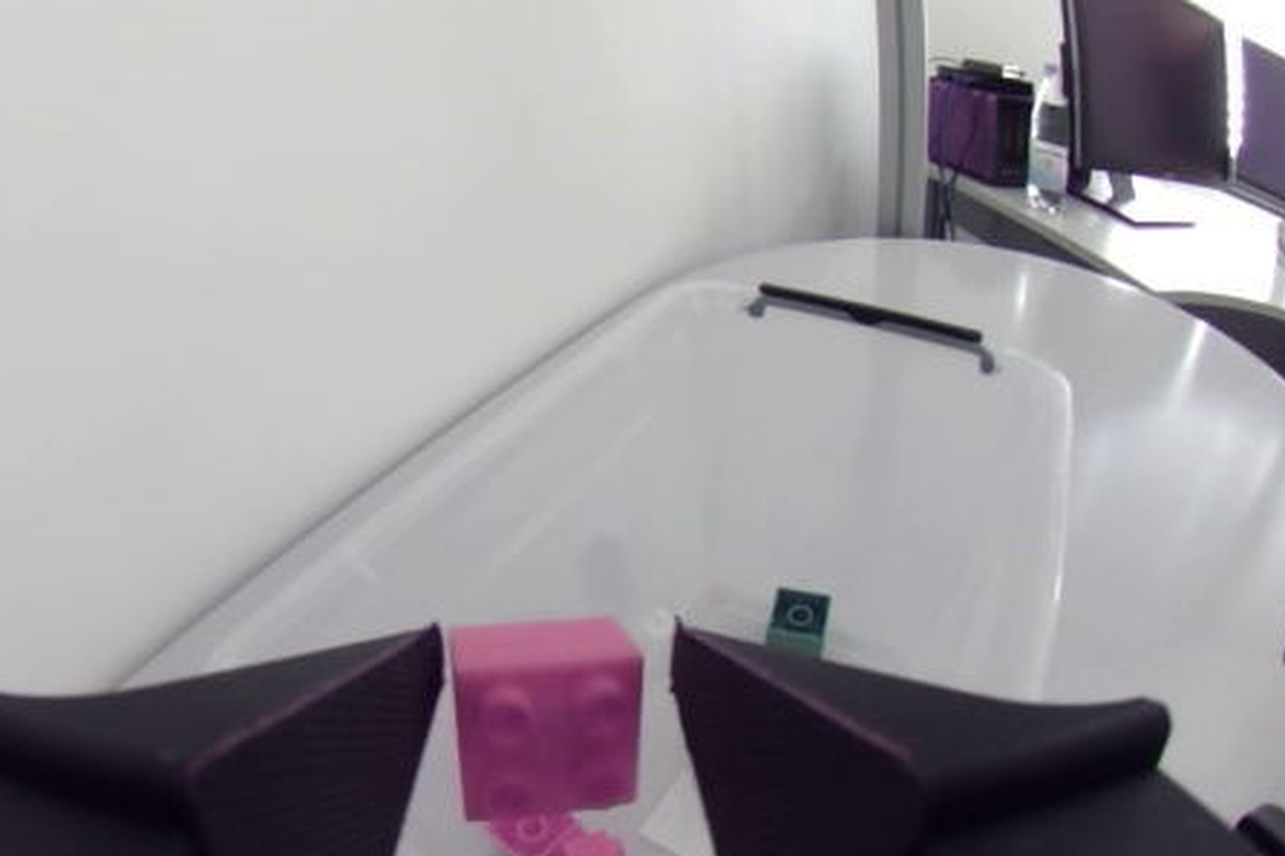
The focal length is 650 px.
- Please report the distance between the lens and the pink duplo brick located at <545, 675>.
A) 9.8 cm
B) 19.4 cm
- A) 9.8 cm
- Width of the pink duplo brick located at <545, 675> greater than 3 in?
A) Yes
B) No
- B) No
